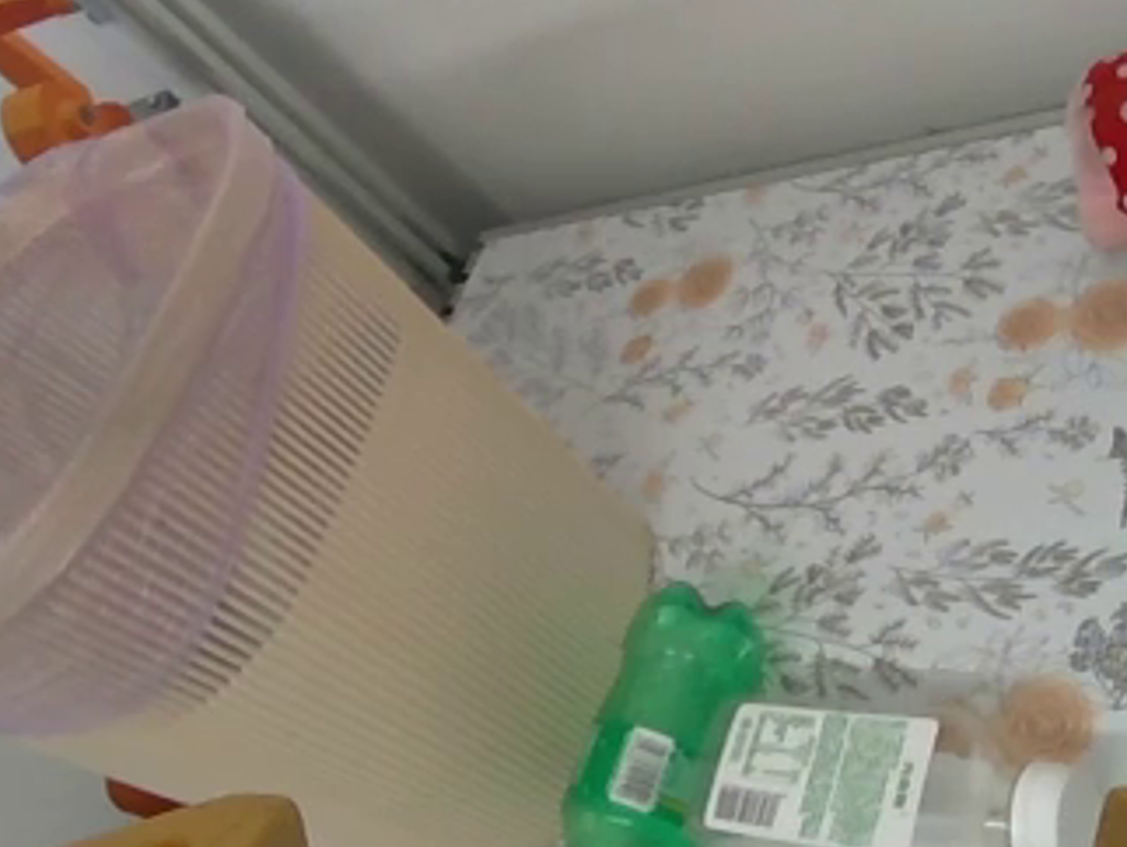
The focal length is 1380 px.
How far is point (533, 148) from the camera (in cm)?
97.3
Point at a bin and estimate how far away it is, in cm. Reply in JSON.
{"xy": [166, 470], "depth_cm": 45.8}
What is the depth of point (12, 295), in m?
0.633
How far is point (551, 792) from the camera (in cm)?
61.4
